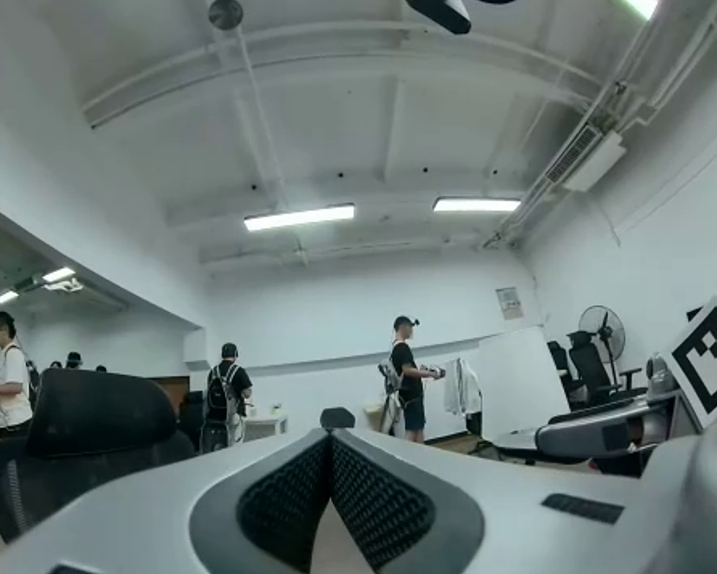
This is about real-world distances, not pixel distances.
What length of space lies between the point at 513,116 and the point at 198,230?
447.2cm

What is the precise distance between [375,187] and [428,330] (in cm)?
233.9

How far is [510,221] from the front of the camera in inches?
156.05

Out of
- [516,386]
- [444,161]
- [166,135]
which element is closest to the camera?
[516,386]

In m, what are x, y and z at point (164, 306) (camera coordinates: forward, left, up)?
(2.504, 2.425, -0.203)

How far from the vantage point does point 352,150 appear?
2.682m

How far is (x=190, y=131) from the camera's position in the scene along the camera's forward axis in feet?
6.342

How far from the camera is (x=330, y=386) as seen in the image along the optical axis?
3.519 m

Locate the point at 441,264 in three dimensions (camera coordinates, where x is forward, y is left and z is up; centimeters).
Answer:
(430.6, -148.9, 41.5)

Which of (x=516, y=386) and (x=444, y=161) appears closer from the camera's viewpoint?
(x=516, y=386)

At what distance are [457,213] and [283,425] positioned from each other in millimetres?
4368

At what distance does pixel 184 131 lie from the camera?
190.7 cm

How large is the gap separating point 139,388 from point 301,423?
340.9 centimetres

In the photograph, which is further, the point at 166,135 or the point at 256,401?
the point at 256,401

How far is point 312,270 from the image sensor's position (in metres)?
4.051

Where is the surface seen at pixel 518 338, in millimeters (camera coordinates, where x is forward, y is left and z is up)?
(360, -264, -80)

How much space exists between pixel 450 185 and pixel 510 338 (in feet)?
11.125

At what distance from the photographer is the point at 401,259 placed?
426.0cm

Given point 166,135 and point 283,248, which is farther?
point 283,248

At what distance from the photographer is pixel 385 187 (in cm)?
308.0

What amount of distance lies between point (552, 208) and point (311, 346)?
489.2cm

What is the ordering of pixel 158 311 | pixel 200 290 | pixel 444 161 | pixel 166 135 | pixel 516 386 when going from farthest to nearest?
pixel 200 290 > pixel 444 161 > pixel 158 311 > pixel 166 135 > pixel 516 386

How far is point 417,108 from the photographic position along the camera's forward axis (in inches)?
90.79
